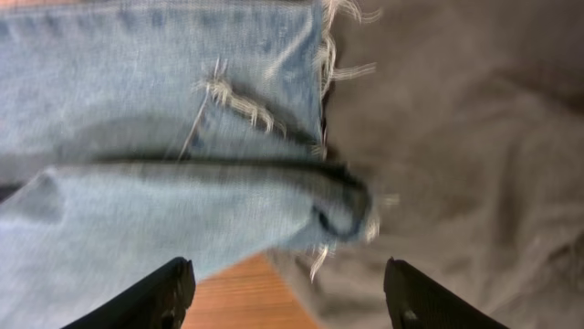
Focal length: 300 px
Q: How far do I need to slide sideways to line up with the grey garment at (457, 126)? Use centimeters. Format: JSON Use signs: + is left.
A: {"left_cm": -8}
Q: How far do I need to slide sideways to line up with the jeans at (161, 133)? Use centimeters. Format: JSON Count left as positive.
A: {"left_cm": 7}
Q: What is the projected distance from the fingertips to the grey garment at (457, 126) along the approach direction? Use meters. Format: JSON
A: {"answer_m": 0.07}
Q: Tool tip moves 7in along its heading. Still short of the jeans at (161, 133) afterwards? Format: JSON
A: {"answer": false}
